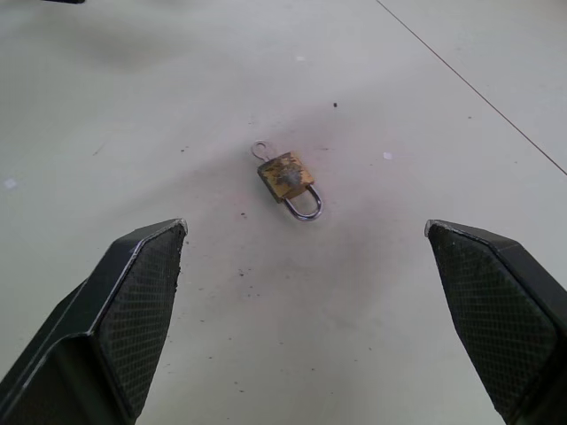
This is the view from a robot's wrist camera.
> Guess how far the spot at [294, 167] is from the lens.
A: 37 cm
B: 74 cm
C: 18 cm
C
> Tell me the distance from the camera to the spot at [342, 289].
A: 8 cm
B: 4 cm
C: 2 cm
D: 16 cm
D
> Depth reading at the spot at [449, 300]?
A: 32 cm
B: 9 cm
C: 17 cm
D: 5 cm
B
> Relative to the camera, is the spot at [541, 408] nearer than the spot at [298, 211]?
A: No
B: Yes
B
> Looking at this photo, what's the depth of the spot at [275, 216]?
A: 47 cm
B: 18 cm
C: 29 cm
B
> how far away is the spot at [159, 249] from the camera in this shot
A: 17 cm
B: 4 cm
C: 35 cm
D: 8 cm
D
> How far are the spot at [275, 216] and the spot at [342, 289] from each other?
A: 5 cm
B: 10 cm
A
